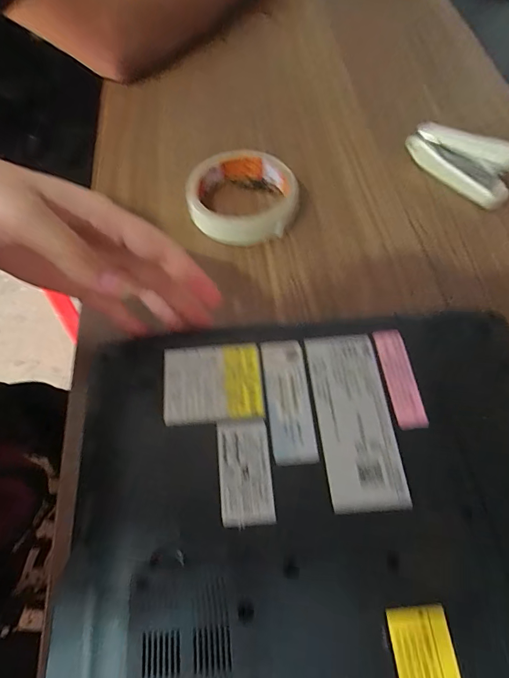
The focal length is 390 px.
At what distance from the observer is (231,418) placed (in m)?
0.211

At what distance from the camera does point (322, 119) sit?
1.482 ft

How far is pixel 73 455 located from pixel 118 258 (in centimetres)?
12.1

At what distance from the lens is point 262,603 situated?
0.533 ft

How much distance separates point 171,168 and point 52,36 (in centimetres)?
16.2

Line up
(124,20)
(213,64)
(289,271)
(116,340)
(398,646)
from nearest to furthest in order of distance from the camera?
(398,646)
(116,340)
(289,271)
(124,20)
(213,64)

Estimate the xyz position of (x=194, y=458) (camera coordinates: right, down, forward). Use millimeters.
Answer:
(-31, 63, 198)

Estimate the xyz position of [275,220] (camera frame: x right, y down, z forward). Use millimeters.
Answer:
(16, -91, 319)

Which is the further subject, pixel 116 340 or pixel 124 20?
pixel 124 20

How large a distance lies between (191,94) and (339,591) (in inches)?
19.55

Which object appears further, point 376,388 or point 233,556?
point 376,388

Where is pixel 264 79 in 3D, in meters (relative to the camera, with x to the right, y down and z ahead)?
(0.010, -0.281, 0.462)

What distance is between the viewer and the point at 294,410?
0.702 ft

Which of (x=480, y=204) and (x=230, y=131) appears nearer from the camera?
(x=480, y=204)

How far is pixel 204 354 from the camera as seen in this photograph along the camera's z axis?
23.2 centimetres

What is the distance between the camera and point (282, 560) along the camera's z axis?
171mm

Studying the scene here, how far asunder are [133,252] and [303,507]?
0.164m

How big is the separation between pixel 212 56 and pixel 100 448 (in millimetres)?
445

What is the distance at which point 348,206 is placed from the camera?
35.0 cm

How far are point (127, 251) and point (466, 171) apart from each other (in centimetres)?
29.6

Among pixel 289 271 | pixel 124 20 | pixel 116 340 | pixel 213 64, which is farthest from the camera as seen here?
pixel 213 64

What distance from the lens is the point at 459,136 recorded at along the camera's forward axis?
0.346 metres

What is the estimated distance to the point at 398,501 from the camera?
0.188 meters
